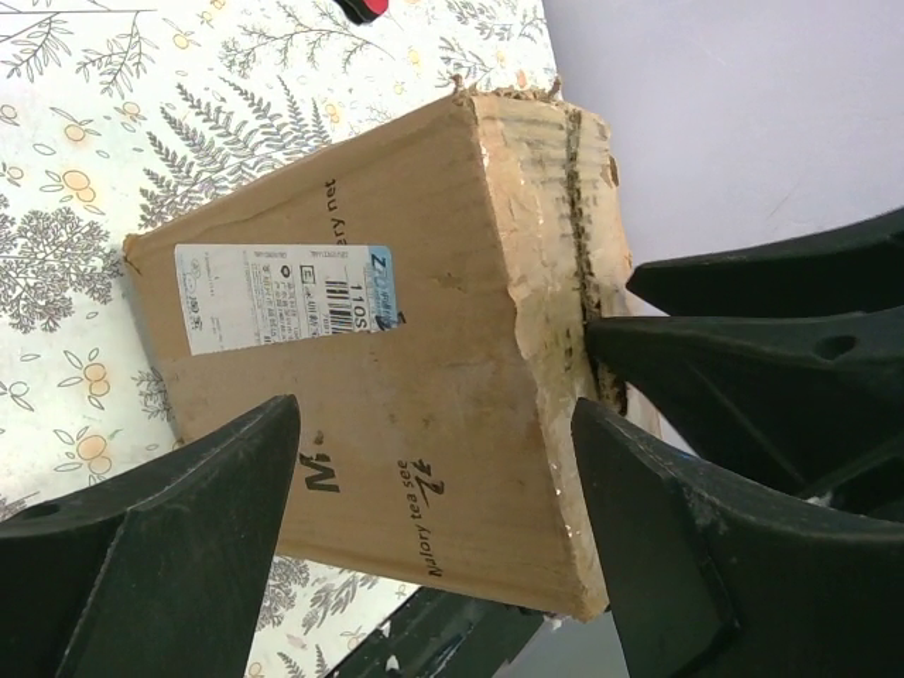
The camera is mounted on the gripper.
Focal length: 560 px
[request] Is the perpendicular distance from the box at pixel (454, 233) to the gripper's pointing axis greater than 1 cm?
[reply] Yes.
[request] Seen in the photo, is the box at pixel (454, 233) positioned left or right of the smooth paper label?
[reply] Right.
